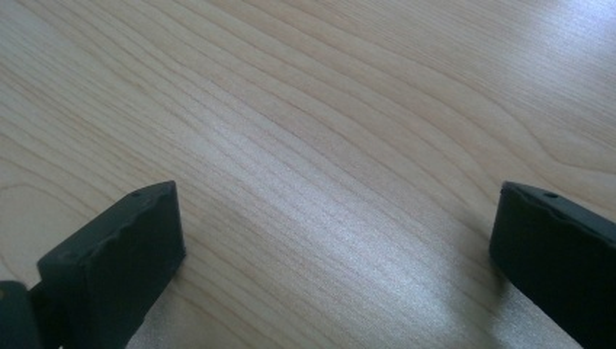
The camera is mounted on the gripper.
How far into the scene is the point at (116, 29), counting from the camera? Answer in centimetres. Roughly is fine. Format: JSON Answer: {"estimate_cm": 14}
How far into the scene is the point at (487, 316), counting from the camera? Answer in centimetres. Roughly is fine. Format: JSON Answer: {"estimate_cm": 9}
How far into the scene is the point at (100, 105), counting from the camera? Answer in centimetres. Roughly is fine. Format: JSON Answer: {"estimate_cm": 12}
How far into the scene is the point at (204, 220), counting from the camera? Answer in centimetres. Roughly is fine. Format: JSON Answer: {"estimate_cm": 10}
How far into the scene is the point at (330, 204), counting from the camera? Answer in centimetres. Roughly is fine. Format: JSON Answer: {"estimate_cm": 10}
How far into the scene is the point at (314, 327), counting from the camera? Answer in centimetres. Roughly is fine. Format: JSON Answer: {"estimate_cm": 9}
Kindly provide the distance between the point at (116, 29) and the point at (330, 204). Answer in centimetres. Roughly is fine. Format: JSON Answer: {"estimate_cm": 12}
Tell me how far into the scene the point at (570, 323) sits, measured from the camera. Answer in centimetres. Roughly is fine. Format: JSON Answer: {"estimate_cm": 7}
